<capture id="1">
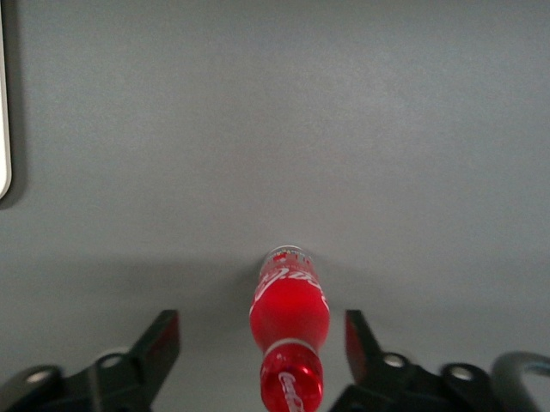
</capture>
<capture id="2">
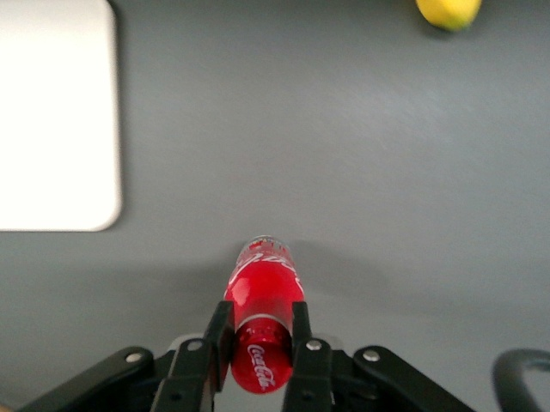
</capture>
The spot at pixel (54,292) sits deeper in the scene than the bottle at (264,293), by 0.21 m.
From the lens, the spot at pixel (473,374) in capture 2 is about 0.38 m away.
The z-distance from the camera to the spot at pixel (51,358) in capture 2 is 0.40 m.
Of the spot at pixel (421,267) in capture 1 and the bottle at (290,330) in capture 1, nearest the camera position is the bottle at (290,330) in capture 1.
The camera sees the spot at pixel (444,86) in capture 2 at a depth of 0.36 m.
